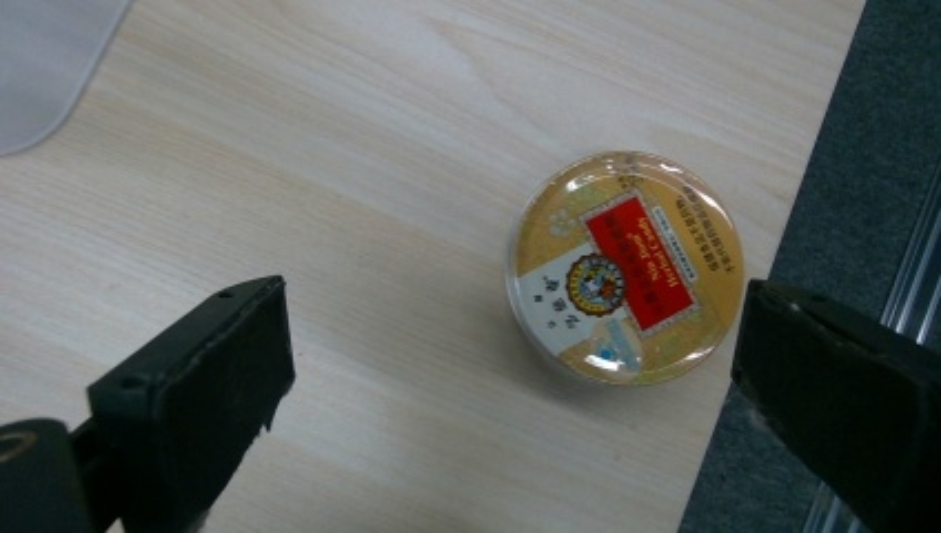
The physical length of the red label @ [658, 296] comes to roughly 4 cm.
